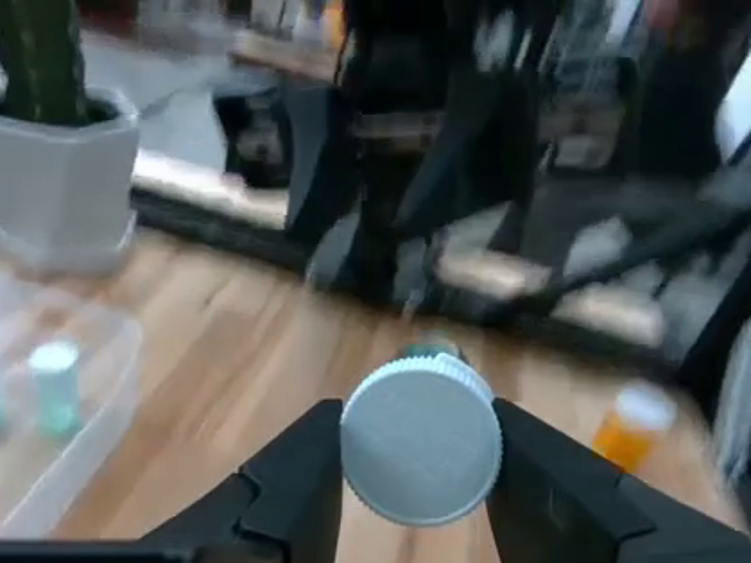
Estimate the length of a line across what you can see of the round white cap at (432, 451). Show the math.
True span ≈ 2.7 cm
Opposite edges: (367, 375), (479, 506)
Span in the image = √((479 − 367)² + (506 − 375)²) = 172 px
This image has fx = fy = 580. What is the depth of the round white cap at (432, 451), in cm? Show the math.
Depth = focal length × true span / span in the image = 580 × 2.7 / 172 = 9.1 cm
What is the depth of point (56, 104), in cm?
48.4
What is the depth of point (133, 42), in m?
4.304
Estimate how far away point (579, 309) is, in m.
0.676
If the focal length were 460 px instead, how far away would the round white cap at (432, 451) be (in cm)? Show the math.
Depth = focal length × true span / span in the image = 460 × 2.7 / 172 = 7.2 cm
